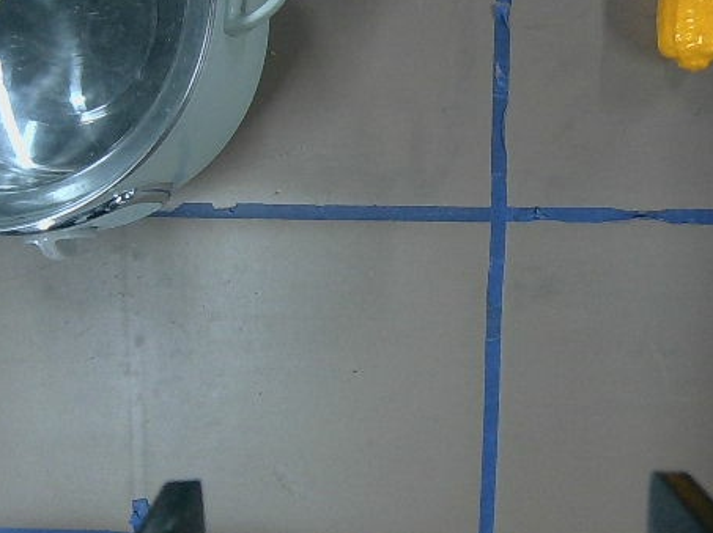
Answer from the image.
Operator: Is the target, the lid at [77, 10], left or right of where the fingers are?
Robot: In the photo, the lid at [77, 10] is found to the left of the gripper.
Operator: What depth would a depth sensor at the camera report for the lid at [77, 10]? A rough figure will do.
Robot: The depth of the lid at [77, 10] is 406 mm.
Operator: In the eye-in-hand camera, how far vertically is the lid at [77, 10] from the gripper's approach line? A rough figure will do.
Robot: In gripper coordinates, the vertical delta from the gripper's pointing axis to the lid at [77, 10] is 158 mm up.
